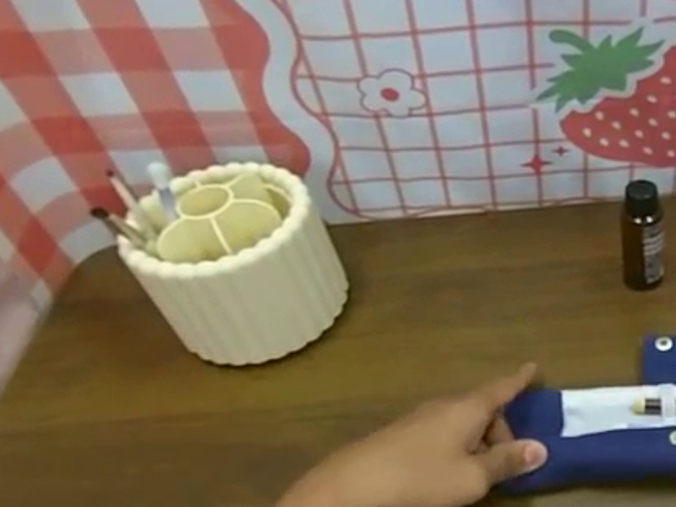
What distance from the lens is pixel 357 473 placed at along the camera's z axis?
1.355 feet

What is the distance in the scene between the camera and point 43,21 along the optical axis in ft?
1.947

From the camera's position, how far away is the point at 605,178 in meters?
0.641

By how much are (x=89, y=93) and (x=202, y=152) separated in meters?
0.086

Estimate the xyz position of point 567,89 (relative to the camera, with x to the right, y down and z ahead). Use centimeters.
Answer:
(16.9, -14.0, 57.5)

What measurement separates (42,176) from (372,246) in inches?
9.78

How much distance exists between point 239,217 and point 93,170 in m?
0.189

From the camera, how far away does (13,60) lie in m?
0.622

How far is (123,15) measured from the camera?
581mm

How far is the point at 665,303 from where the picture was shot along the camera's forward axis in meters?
0.561

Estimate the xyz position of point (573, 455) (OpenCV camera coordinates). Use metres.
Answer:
(0.137, 0.136, 0.457)

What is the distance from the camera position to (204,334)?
0.592 metres

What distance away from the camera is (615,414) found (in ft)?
1.610

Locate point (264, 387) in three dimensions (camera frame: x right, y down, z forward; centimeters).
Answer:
(-4.7, 10.4, 60.0)

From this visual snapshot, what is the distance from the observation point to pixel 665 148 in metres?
0.603
